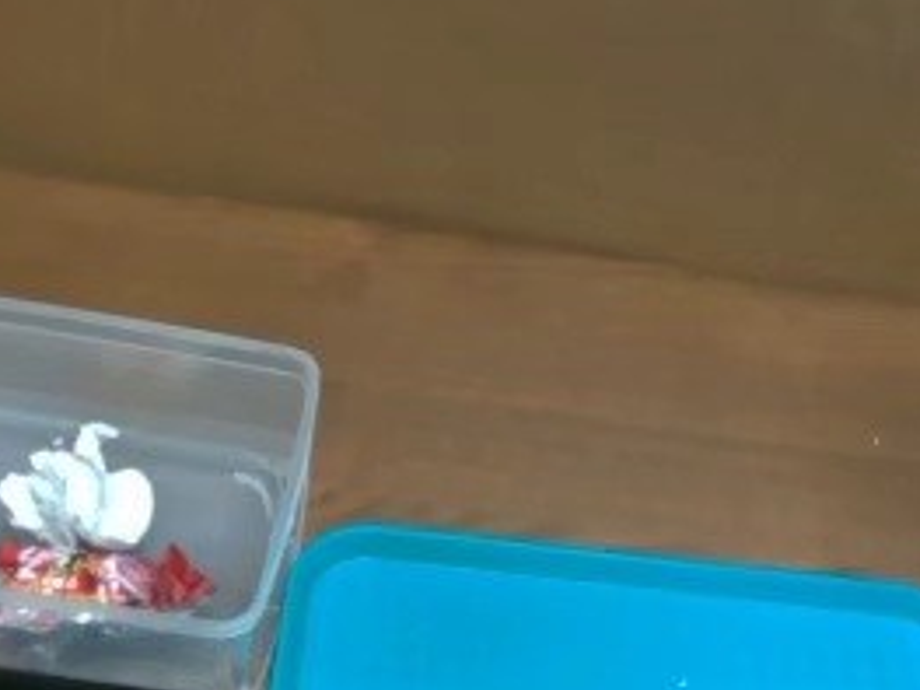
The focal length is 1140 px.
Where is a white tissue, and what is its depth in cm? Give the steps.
Pixel: (75, 502)
Endpoints: (27, 529), (138, 470)
Span in the image = sqrt((138 - 27)^2 + (529 - 470)^2) = 126 px
True span ≈ 6.9 cm
Depth = focal length * true span / span in the image = 1140 * 6.9 / 126 = 62.4 cm
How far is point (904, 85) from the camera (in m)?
0.714
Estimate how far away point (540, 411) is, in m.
0.757
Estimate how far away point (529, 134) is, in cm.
78.1
